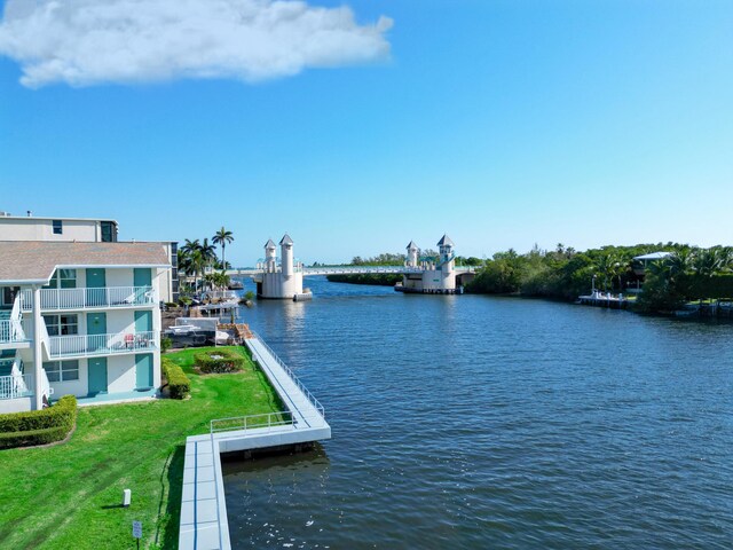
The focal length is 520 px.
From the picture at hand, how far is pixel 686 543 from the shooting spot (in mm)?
15992

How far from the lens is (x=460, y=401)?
99.7 ft

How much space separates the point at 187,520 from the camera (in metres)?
14.8

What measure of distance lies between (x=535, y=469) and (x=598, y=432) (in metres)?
5.93

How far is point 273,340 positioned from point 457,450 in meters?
34.3

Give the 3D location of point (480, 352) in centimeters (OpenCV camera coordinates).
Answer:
(1012, 687, 4609)

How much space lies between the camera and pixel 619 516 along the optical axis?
57.4 ft

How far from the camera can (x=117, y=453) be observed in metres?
19.9

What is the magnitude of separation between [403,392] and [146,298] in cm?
1619

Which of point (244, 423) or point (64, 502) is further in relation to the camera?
point (244, 423)

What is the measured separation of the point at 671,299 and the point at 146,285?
75288 millimetres

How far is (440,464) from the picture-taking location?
70.9ft

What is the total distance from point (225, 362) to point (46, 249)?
1235 centimetres

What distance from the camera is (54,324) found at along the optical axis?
2644 cm

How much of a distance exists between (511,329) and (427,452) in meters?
40.2

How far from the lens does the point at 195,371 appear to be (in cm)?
3388

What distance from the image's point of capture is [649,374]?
3703cm

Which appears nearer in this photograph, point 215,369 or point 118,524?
point 118,524

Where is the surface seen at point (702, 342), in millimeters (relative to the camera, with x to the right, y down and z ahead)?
(32888, 6555, 50781)

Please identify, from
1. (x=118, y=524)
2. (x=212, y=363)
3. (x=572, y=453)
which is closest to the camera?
(x=118, y=524)

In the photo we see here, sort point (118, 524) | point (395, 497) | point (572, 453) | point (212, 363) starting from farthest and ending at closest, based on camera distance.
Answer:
point (212, 363)
point (572, 453)
point (395, 497)
point (118, 524)

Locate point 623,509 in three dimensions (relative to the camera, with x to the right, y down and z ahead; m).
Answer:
(8.87, 8.08, 17.91)

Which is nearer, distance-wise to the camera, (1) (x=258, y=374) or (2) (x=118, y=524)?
(2) (x=118, y=524)
